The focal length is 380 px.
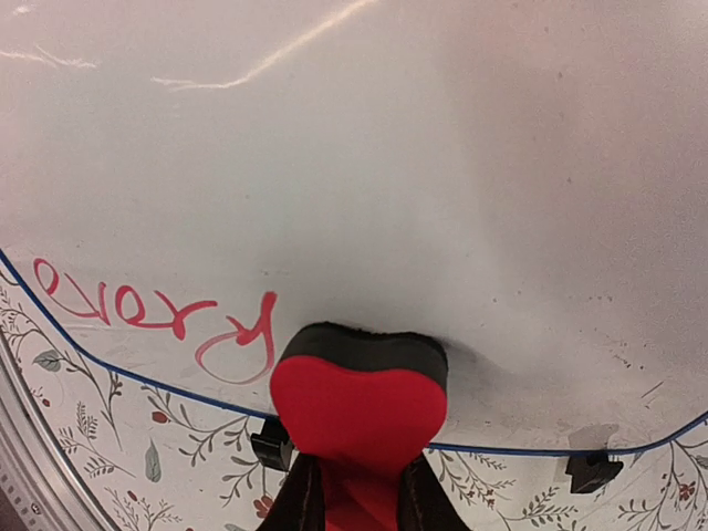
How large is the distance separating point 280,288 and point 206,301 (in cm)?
2.5

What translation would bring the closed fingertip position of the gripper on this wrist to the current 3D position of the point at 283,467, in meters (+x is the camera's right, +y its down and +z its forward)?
(-0.034, 0.039, 0.057)

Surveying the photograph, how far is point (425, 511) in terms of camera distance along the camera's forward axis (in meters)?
0.062

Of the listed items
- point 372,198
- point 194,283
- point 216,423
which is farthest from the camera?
point 216,423

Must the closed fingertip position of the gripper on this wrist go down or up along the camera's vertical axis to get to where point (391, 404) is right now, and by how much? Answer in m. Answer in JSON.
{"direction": "up", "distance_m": 0.024}

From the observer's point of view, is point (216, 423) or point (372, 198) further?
point (216, 423)

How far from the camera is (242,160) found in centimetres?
6.4

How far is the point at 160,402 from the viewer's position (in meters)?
0.177

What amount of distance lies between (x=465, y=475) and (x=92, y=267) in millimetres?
183

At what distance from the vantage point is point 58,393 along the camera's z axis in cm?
18.4

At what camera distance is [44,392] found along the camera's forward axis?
0.185m

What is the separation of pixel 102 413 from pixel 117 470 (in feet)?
0.129

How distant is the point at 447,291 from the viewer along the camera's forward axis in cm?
7.4

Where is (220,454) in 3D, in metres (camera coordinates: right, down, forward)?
(-0.071, 0.100, 0.173)

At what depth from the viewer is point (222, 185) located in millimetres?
68

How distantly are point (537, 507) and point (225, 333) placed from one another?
0.183 metres

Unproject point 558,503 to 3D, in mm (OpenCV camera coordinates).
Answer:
(111, 131, 157)

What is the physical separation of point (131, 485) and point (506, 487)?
219mm

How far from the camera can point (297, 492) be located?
0.071 metres

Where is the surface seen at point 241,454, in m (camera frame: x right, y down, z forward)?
(-0.059, 0.098, 0.172)

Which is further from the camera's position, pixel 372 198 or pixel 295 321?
pixel 295 321

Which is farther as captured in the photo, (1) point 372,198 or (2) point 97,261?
(2) point 97,261

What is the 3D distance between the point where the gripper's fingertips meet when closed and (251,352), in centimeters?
4.4

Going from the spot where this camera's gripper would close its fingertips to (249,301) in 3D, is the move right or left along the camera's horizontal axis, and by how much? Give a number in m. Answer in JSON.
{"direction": "left", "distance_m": 0.028}

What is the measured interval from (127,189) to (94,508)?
25.2cm

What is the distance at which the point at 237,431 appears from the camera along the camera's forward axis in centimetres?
17.3

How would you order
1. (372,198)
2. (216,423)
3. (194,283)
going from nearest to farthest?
(372,198)
(194,283)
(216,423)
